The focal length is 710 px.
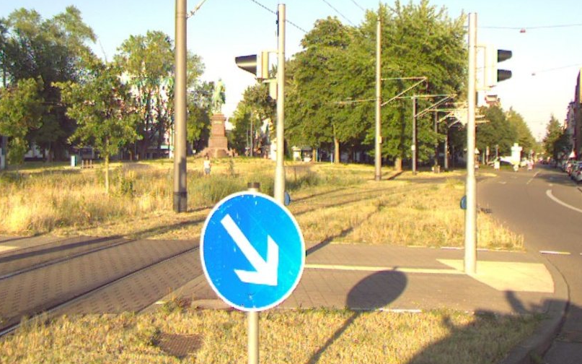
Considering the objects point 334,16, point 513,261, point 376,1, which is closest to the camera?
point 513,261

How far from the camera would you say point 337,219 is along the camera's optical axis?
1605cm

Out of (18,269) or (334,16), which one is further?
(334,16)

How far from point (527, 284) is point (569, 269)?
202 cm

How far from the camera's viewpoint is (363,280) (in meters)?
8.87

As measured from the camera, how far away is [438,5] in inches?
2683

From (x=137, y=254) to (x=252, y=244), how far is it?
7.03 meters

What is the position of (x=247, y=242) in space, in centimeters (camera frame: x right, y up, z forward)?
(-24, -30, 375)

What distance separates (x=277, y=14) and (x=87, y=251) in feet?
14.4

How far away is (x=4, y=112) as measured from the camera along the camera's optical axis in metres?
28.5

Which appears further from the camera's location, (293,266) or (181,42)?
(181,42)

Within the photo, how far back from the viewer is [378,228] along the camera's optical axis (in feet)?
49.5

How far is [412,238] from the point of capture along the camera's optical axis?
13596 mm

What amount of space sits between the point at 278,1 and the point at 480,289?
450cm

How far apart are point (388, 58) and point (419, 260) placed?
187ft

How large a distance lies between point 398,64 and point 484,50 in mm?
57294

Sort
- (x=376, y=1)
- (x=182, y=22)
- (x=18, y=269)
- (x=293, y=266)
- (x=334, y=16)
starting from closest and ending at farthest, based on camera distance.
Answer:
(x=18, y=269) → (x=293, y=266) → (x=182, y=22) → (x=376, y=1) → (x=334, y=16)

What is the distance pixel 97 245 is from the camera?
1117cm

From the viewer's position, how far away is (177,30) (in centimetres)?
1917

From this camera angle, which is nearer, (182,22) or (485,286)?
(485,286)

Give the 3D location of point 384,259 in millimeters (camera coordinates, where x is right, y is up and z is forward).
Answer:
(1303, -1062, 10641)

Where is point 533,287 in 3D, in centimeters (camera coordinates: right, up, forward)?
(281, -118, 900)

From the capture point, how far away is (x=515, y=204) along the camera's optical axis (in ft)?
85.5
